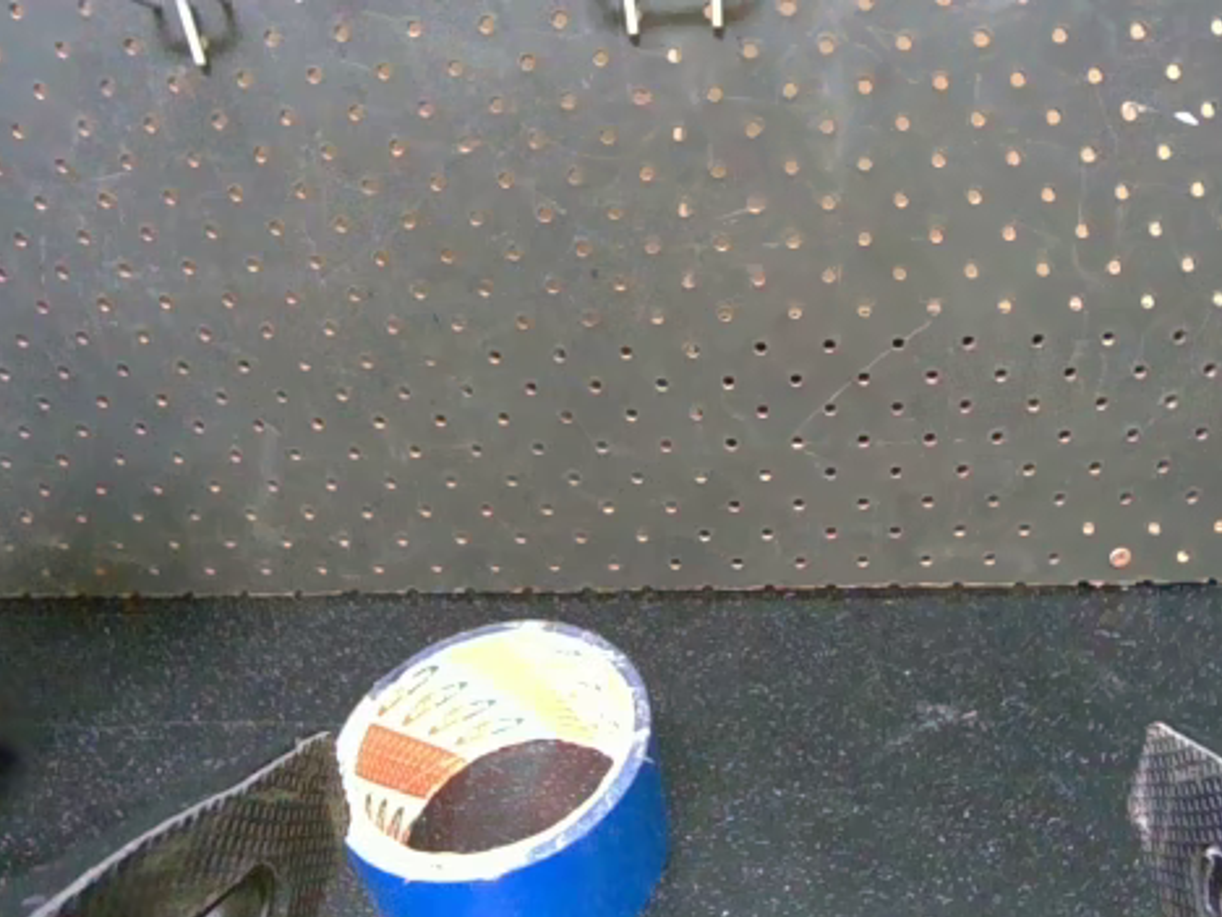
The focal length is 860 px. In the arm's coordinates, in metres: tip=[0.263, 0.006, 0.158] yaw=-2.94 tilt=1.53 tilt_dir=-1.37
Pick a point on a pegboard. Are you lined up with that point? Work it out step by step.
Pegboard: pixel (868, 291)
Where the gripper would land if lowered vertically: below the picture
Gap right in the picture ≈ 0.043 m
Gap up in the picture ≈ 0.234 m
Picture right, in the arm's axes = (cos(yaw), sin(yaw)) = (cos(-2.94), sin(-2.94)) = (-0.980, -0.200)
Picture up, in the arm's axes = (-sin(yaw), cos(yaw)) = (0.200, -0.980)
Move = gap right * picture right + gap up * picture up = 0.043 * (-0.980, -0.200) + 0.234 * (0.200, -0.980) = (0.005, -0.238) m
Goal = tip + move = (0.263, 0.006) + (0.005, -0.238) = (0.268, -0.232) m
Length of the move = sqrt(0.005^2 + (-0.238)^2) = 0.238 m
Lined up (within 0.02 m)? 0.238 >= 0.02, so no
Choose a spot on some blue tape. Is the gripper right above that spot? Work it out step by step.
Blue tape: pixel (573, 892)
Where the gripper would land if lowered vertically: below the picture
Gap right in the picture ≈ -0.049 m
Gap up in the picture ≈ 0.062 m
Picture right, in the arm's axes = (cos(yaw), sin(yaw)) = (cos(-2.94), sin(-2.94)) = (-0.980, -0.200)
Picture up, in the arm's axes = (-sin(yaw), cos(yaw)) = (0.200, -0.980)
Move = gap right * picture right + gap up * picture up = -0.049 * (-0.980, -0.200) + 0.062 * (0.200, -0.980) = (0.060, -0.051) m
Goal = tip + move = (0.263, 0.006) + (0.060, -0.051) = (0.323, -0.045) m
Length of the move = sqrt(0.060^2 + (-0.051)^2) = 0.079 m
Lined up (within 0.02 m)? 0.079 >= 0.02, so no
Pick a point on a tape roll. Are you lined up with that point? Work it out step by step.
Tape roll: pixel (497, 753)
Where the gripper would land if lowered vertically: below the picture
Gap right in the picture ≈ -0.093 m
Gap up in the picture ≈ 0.135 m
Picture right, in the arm's axes = (cos(yaw), sin(yaw)) = (cos(-2.94), sin(-2.94)) = (-0.980, -0.200)
Picture up, in the arm's axes = (-sin(yaw), cos(yaw)) = (0.200, -0.980)
Move = gap right * picture right + gap up * picture up = -0.093 * (-0.980, -0.200) + 0.135 * (0.200, -0.980) = (0.118, -0.114) m
Goal = tip + move = (0.263, 0.006) + (0.118, -0.114) = (0.381, -0.108) m
Length of the move = sqrt(0.118^2 + (-0.114)^2) = 0.164 m
Lined up (within 0.02 m)? 0.164 >= 0.02, so no
